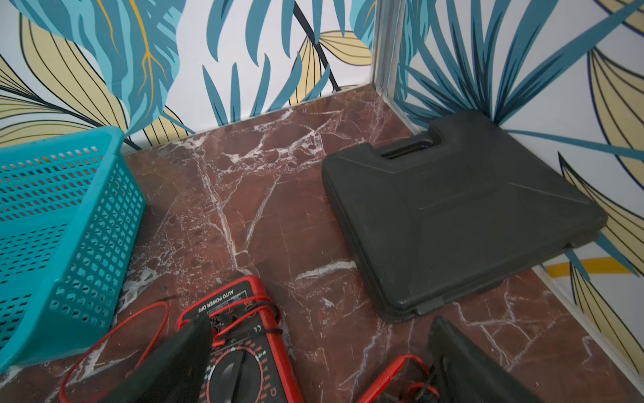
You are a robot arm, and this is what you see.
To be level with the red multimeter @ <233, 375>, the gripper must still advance 4.5 cm.
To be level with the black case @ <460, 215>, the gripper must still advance 13.1 cm.
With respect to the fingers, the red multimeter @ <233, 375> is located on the left.
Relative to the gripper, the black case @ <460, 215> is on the right.
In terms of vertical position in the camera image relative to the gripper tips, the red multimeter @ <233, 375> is further down.
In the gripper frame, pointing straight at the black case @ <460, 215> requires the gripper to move down.
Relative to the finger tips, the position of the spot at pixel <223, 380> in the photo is lower.
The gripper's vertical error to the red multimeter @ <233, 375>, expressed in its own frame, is 12.1 cm down.
